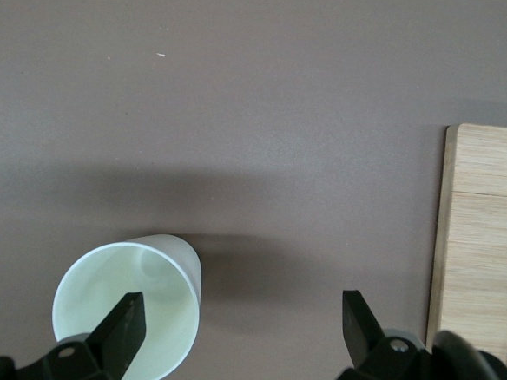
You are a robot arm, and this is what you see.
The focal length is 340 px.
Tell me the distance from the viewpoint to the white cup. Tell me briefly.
25.3 centimeters or so.
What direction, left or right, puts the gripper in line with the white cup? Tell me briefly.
Looks like left.
